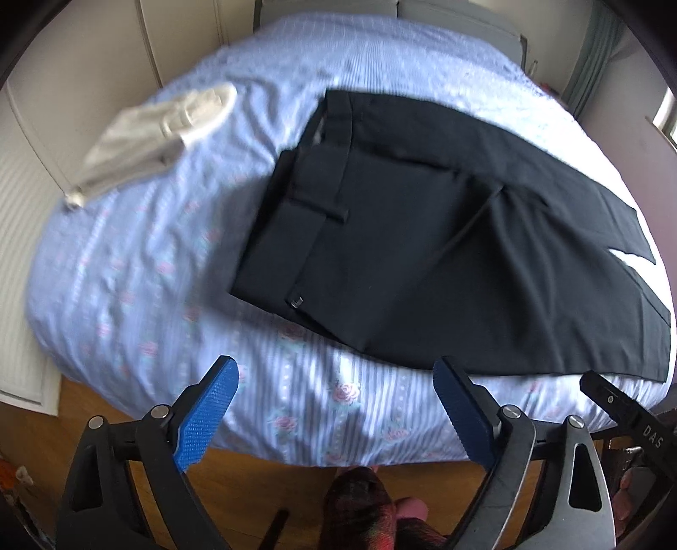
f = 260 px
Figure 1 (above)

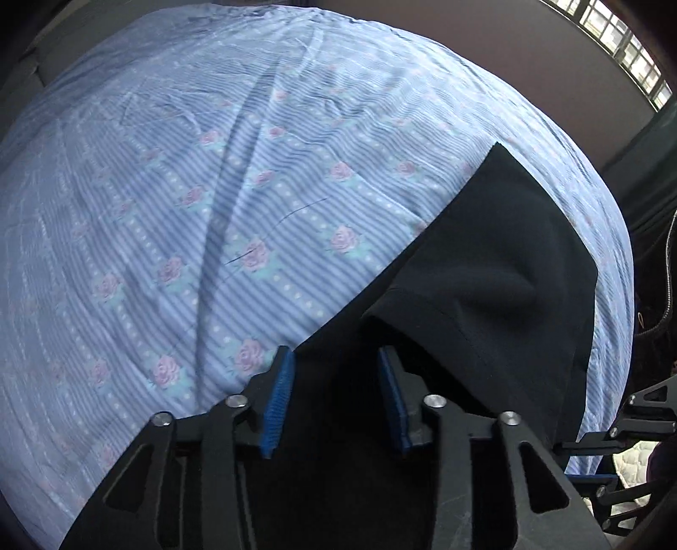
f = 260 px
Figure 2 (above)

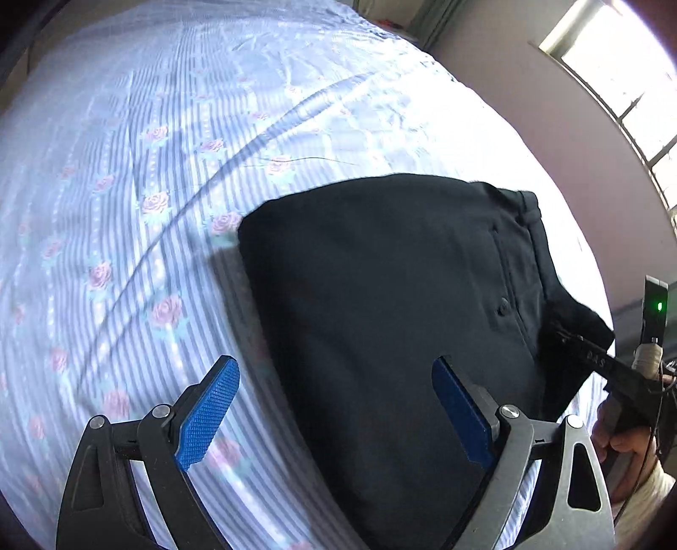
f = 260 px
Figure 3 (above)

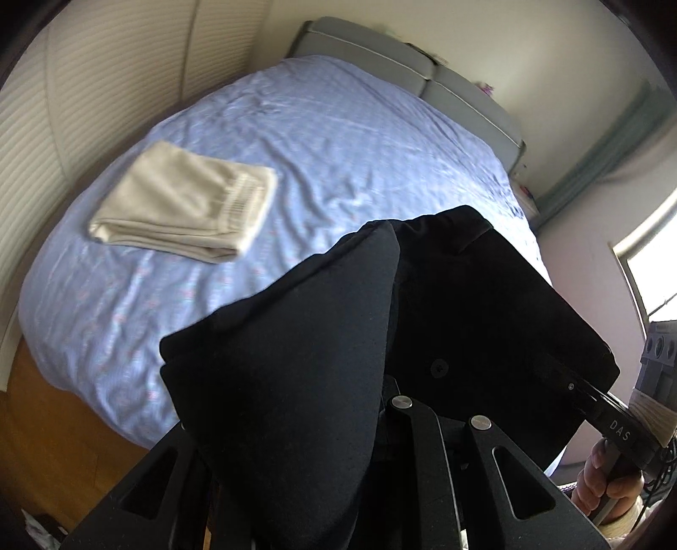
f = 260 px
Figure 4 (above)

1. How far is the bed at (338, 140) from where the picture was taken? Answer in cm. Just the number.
69.2
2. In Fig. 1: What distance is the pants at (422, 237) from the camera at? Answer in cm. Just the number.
21.0
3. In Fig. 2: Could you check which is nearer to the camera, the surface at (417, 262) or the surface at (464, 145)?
surface at (417, 262)
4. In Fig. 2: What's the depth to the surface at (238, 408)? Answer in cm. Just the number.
7.2
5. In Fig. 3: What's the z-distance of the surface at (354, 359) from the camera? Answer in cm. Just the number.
12.3
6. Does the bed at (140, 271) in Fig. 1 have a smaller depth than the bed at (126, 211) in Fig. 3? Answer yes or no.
No.
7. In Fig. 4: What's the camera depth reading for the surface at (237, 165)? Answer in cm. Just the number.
42.6
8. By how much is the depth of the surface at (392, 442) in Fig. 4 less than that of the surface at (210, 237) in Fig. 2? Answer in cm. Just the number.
9.8
